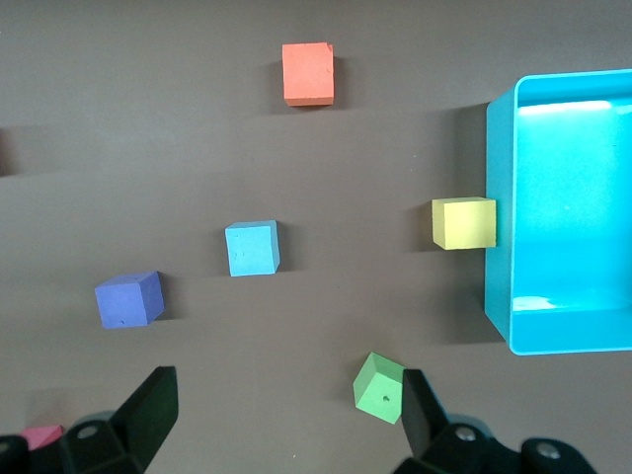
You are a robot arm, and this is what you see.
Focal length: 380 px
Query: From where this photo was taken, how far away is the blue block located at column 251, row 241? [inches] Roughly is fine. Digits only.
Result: 19
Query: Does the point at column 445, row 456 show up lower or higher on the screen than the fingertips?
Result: lower
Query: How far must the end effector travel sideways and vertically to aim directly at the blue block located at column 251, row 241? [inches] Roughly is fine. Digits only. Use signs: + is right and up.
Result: [-3, 1]
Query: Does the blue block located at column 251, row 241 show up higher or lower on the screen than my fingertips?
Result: higher
